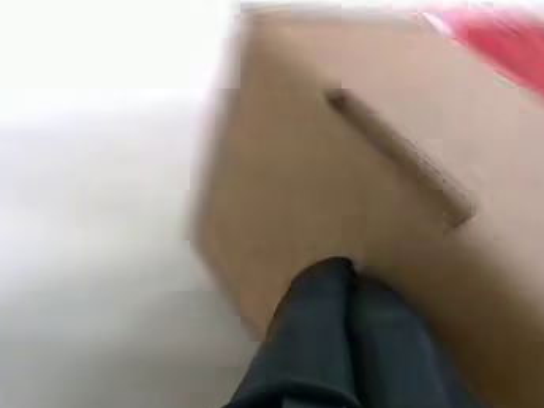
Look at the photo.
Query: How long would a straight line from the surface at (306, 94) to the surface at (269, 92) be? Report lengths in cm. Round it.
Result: 1 centimeter.
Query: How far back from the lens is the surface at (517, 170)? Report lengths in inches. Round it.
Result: 4 inches.
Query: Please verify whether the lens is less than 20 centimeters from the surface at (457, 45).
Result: Yes.
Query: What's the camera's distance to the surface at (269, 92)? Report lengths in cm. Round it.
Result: 11 centimeters.
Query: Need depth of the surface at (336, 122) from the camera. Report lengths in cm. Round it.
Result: 10 centimeters.
